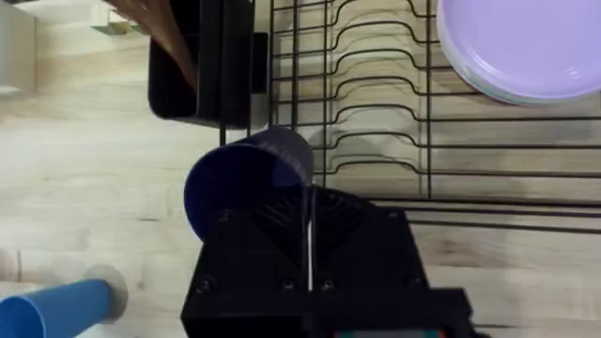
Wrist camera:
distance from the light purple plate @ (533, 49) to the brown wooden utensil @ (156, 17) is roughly 0.318 metres
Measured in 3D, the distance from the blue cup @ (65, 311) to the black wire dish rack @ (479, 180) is 0.471 metres.
